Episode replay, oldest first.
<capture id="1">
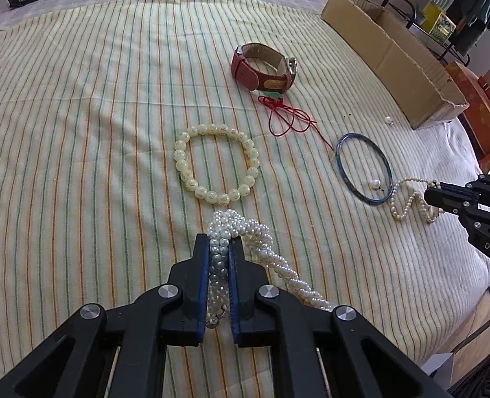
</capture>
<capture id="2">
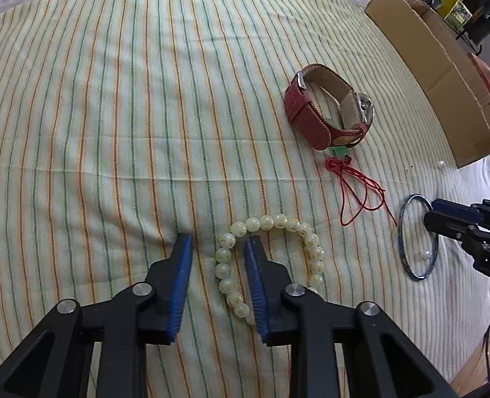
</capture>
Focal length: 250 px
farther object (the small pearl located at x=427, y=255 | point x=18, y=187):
small pearl located at x=427, y=255
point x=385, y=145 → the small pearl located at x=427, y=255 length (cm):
10
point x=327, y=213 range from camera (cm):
14
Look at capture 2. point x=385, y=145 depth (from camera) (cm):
17
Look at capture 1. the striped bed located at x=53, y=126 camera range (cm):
14
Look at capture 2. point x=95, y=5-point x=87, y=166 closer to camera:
point x=87, y=166
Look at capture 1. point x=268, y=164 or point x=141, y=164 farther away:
point x=268, y=164
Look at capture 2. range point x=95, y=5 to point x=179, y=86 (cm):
12
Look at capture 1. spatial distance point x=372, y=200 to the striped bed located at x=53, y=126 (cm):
26
